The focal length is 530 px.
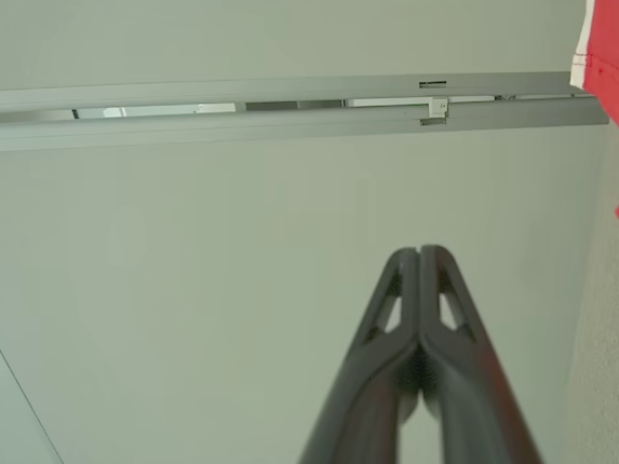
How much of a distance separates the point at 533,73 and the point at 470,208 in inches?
7.34

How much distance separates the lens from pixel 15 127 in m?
0.685

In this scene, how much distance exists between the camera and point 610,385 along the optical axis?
0.304 metres

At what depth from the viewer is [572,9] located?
55.8 cm

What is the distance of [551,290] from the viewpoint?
28.96 inches

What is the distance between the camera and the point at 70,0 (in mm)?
617

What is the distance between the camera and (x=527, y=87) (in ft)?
1.969

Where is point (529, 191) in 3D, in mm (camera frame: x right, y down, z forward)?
(289, -53, 664)

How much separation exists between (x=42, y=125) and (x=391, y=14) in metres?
0.432

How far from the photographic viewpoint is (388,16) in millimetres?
587

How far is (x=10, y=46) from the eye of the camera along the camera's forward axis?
0.648 m

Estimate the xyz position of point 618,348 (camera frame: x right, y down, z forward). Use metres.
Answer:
(0.180, 0.069, 0.287)

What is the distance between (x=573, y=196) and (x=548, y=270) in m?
0.114

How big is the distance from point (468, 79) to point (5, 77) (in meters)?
0.536

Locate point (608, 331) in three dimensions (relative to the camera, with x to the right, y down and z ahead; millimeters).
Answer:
(184, 62, 304)

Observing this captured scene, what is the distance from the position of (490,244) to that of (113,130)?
1.627ft

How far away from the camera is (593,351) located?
33.0cm
